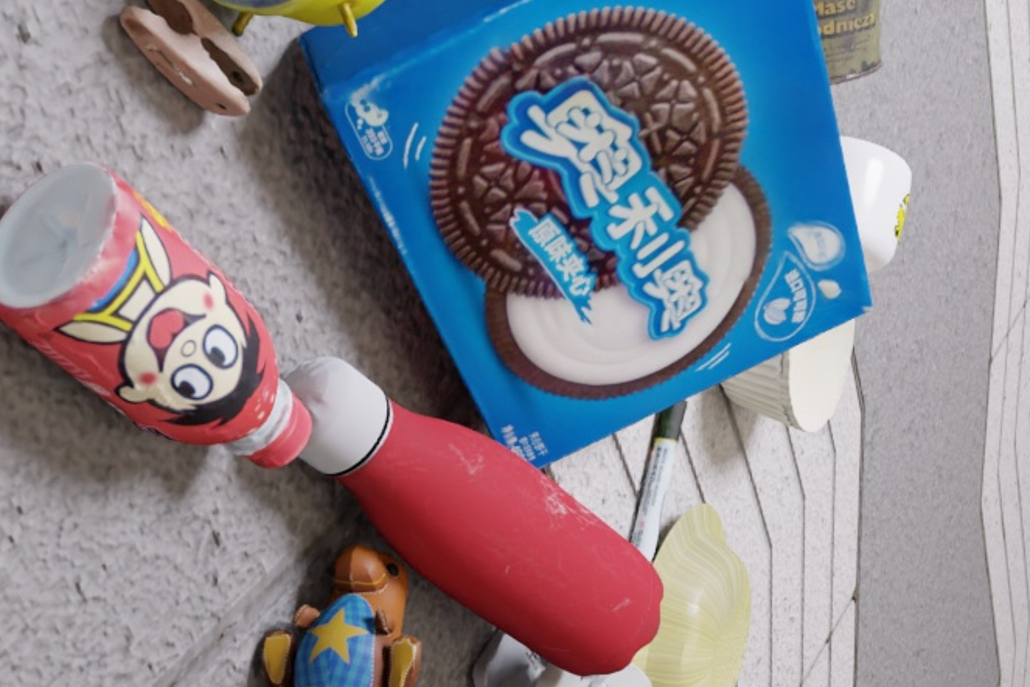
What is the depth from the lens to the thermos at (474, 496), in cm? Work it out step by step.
Opposite edges: (286, 374), (653, 639)
Physical size across the view ≈ 20.8 cm
Apparent size = √((653 − 286)² + (639 − 374)²) = 453 px
Focal length ≈ 1430 px
Distance from the camera = focal length × physical size / apparent size = 1430 × 20.8 / 453 = 65.7 cm
